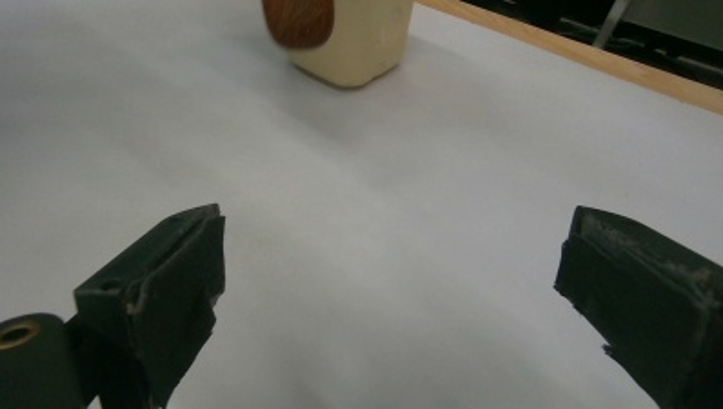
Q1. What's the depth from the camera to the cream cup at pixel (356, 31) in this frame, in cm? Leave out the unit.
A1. 27.1

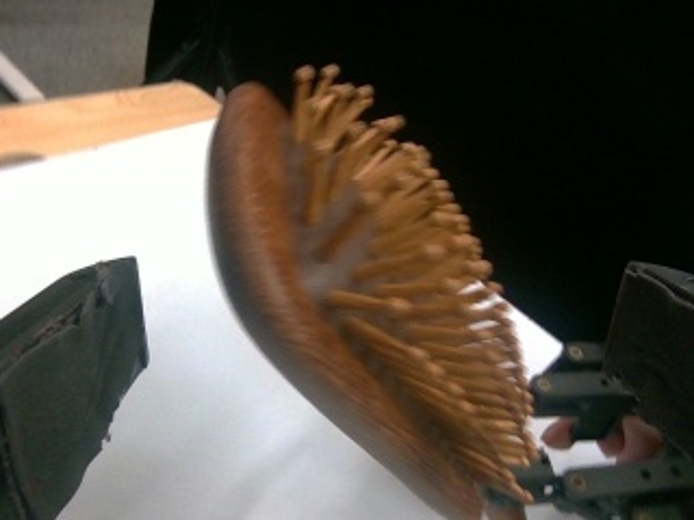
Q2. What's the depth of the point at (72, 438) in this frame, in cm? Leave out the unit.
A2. 6.8

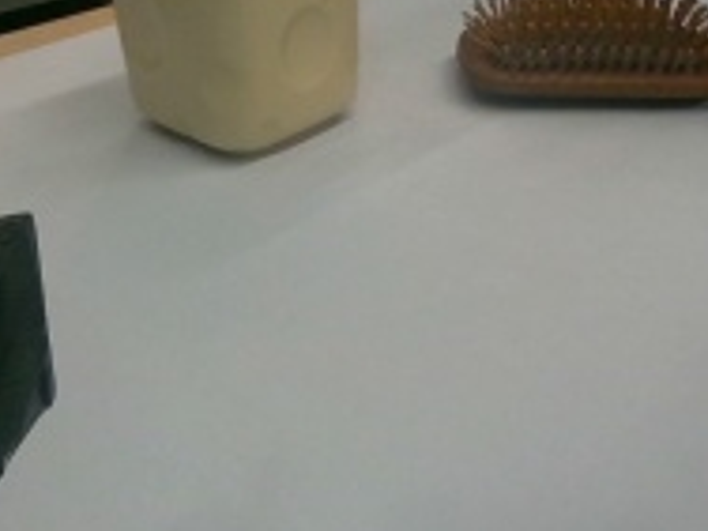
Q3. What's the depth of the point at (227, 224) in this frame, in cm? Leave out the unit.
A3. 29.8

